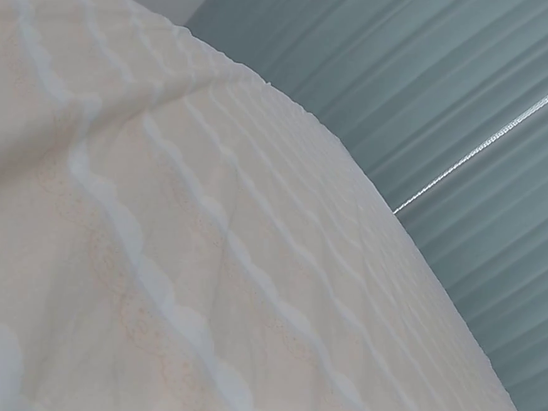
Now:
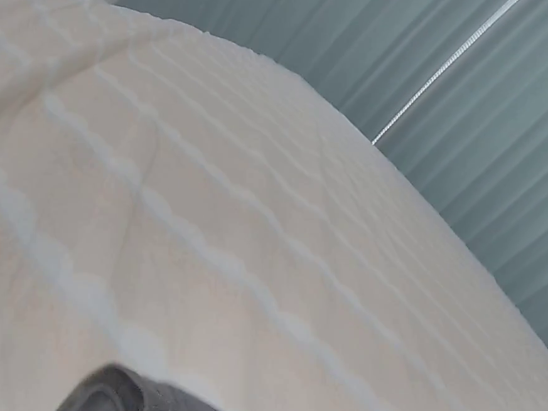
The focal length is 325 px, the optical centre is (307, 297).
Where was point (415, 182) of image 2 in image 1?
[426, 258]
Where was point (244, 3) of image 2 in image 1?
[297, 58]
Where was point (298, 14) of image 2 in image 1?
[345, 80]
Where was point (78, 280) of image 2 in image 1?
[180, 312]
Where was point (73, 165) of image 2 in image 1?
[172, 195]
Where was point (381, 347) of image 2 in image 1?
out of view
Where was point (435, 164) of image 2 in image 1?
[446, 245]
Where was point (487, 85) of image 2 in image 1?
[508, 176]
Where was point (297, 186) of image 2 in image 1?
[341, 252]
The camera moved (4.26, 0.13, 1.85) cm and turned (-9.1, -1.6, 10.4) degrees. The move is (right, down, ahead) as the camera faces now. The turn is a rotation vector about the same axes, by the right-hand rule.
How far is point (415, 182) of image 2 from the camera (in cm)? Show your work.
Same point in image 1: (426, 258)
Lens distortion: too large to triangulate
Estimated depth ≈ 127.6 cm
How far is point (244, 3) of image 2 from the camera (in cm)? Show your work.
Same point in image 1: (297, 58)
Lens distortion: too large to triangulate
Estimated depth ≈ 112.7 cm
